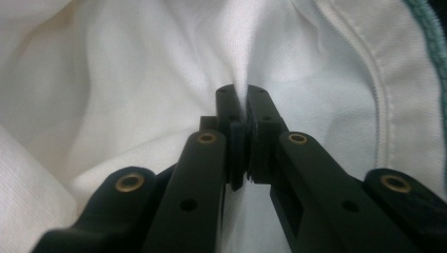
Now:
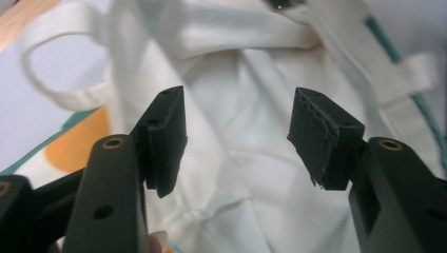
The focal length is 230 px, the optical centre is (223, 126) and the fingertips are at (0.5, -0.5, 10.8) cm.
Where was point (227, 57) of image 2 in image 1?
[57, 30]
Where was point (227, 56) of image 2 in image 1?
[58, 28]
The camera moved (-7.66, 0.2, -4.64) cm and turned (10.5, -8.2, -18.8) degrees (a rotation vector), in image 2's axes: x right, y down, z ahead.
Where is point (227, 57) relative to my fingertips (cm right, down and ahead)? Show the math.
Same point in image 1: (57, 30)
Lens distortion: small
Corrected for the turn = (57, 30) rotated by (-10.5, 8.2, 18.8) degrees = (138, 45)
Parallax in x = 138 − 227 = -89 px
Pixels from centre = 138 − 223 = -85 px
Depth = (focal length × move right − pixels from centre × move ahead) / parallax = (230 × (-7.66) − (-85) × (-4.64)) / (-89) = (-1761.8 − 394.4) / (-89) = -2156.2 / (-89) = 24.2 cm
Right of the camera = (x − centre x) × depth / focal length = (227 − 223) × 24.2 / 230 = 0.4 cm
Down from the camera = (y − centre y) × depth / focal length = (57 − 126) × 24.2 / 230 = -7.3 cm
From the fingertips = (right, down, depth) − fingertips = (0.4, -7.3, 24.2) − (0.5, -0.5, 10.8) = (-0.1, -6.8, 13.4) cm
Between the fingers? no
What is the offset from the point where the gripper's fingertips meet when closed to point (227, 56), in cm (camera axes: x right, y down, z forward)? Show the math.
Same point in image 1: (58, 28)
Lens distortion: small
Corrected for the turn = (58, 28) rotated by (-10.5, 8.2, 18.8) degrees = (140, 44)
Parallax in x = 140 − 227 = -87 px
Pixels from centre = 140 − 223 = -83 px
Depth = (focal length × move right − pixels from centre × move ahead) / parallax = (230 × (-7.66) − (-83) × (-4.64)) / (-87) = (-1761.8 − 385.12) / (-87) = -2146.92 / (-87) = 24.7 cm
Right of the camera = (x − centre x) × depth / focal length = (227 − 223) × 24.7 / 230 = 0.4 cm
Down from the camera = (y − centre y) × depth / focal length = (56 − 126) × 24.7 / 230 = -7.5 cm
From the fingertips = (right, down, depth) − fingertips = (0.4, -7.5, 24.7) − (0.5, -0.5, 10.8) = (-0.1, -7.0, 13.9) cm
Between the fingers? no
